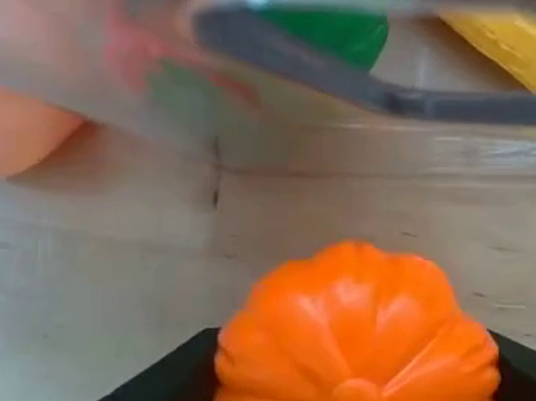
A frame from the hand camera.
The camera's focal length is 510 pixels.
In which direction and by how much should the end effector translate sideways to align with the orange pumpkin toy at (360, 372) (cm)? Return JSON. Use signs: + is left. -> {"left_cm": 0.3}
